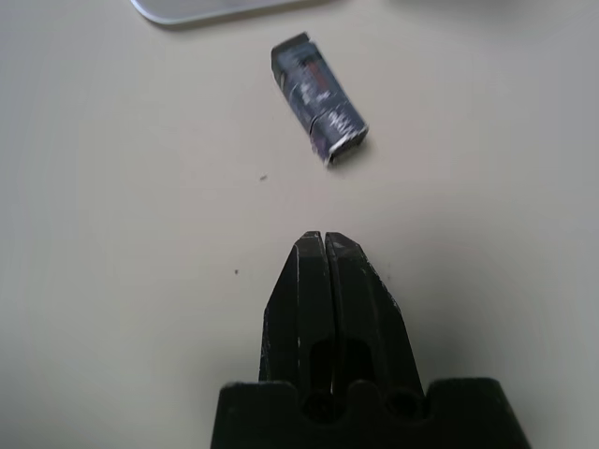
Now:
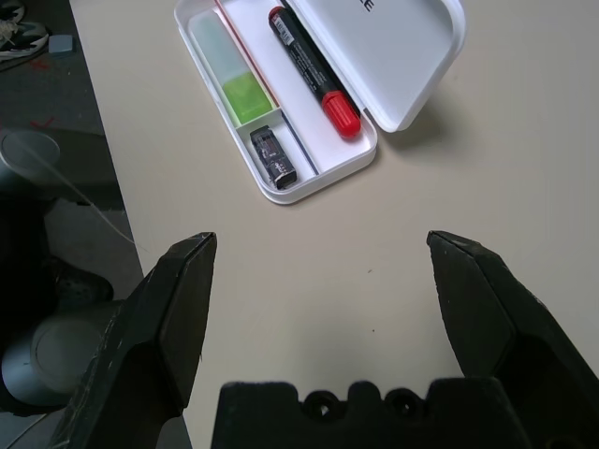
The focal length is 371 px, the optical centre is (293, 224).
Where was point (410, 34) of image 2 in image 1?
out of view
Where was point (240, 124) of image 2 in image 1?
out of view
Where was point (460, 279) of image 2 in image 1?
on the gripper
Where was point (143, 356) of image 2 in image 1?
on the gripper
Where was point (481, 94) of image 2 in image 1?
out of view
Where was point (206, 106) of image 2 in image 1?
out of view
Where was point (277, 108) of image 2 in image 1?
out of view
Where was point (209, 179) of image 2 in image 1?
out of view
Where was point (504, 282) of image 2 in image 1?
on the gripper
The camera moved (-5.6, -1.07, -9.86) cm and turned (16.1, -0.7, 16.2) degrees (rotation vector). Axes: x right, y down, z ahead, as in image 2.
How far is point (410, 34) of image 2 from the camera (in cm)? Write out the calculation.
Match in image 1: out of view, so can't triangulate
Estimated depth ≈ 21.5 cm
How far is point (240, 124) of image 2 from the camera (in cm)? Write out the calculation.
Match in image 1: out of view, so can't triangulate
Estimated depth ≈ 26.4 cm
